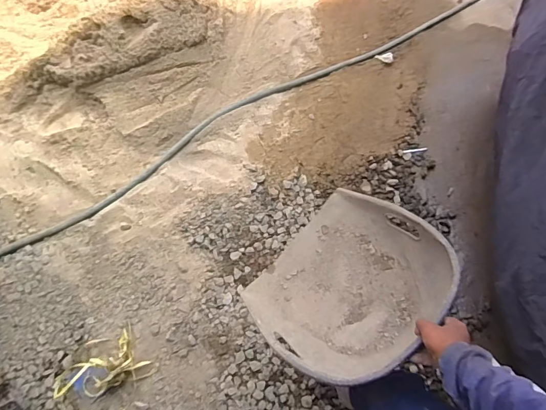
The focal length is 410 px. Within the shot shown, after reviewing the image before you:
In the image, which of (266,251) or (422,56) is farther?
(422,56)

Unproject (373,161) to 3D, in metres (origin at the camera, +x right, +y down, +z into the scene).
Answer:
(0.409, -0.175, 1.645)

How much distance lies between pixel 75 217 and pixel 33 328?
401 mm

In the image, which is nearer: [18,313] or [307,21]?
[18,313]

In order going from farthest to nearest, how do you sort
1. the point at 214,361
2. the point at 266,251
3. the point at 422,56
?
the point at 422,56 > the point at 266,251 > the point at 214,361

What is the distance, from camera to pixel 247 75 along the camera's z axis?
1689mm

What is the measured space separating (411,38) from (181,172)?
1246mm

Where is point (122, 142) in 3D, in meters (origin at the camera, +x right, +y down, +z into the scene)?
(-0.567, -0.234, 1.526)

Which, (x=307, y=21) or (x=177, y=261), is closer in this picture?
(x=177, y=261)

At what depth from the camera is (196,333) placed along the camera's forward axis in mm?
1389

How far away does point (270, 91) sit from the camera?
1720 millimetres

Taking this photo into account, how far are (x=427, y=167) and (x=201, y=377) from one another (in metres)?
1.159

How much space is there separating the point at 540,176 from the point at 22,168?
1672 mm

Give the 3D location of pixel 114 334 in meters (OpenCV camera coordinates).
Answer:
(-0.538, 0.440, 1.381)

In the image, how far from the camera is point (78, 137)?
4.941 feet

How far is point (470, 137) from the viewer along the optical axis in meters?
1.672

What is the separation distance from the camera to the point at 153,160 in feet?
5.077

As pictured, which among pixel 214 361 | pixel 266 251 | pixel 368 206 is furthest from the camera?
pixel 266 251

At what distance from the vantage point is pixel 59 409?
4.365 ft

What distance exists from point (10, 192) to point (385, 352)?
54.51 inches

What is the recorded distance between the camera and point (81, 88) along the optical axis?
1.499 m

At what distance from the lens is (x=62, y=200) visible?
58.37 inches

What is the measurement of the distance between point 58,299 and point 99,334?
19.1 centimetres
